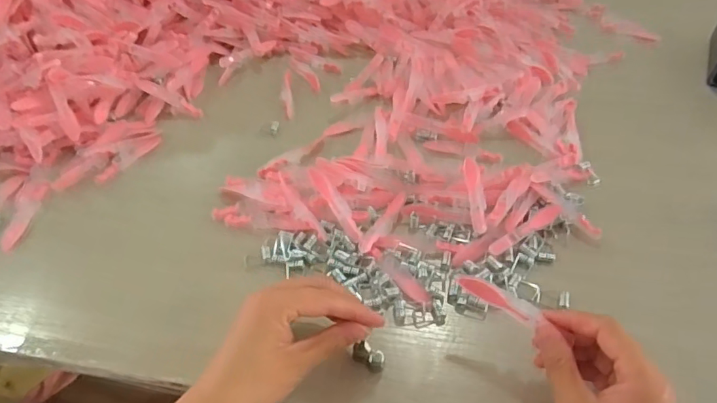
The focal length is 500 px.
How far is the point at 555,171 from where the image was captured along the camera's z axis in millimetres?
468

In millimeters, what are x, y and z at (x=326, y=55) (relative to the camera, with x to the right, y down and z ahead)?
(-40, -184, 628)

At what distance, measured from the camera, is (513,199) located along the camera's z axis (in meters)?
0.43

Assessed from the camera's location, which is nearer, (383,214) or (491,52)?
(383,214)

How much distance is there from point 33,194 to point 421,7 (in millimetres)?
503

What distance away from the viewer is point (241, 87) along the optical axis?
0.59 m

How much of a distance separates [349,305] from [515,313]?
0.357 feet

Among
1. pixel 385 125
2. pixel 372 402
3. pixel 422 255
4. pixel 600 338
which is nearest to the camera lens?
pixel 600 338

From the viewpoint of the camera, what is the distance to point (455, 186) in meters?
0.45

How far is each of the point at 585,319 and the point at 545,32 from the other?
0.46 m

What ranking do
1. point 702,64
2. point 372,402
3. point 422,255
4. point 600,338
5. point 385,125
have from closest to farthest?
1. point 600,338
2. point 372,402
3. point 422,255
4. point 385,125
5. point 702,64

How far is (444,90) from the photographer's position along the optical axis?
54.3cm

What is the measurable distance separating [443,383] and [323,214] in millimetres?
172

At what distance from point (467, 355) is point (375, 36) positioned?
409 mm

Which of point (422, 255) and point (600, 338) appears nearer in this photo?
point (600, 338)

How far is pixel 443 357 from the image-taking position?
0.36m

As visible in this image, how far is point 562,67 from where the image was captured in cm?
59.3

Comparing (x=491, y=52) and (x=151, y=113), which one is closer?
(x=151, y=113)

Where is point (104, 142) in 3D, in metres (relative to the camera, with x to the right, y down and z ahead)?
(-0.255, -0.059, 0.501)

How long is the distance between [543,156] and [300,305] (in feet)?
0.99

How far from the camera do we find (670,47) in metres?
0.64

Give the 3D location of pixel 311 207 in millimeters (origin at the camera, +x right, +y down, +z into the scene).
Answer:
(-41, 5, 437)

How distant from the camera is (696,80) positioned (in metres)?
0.59
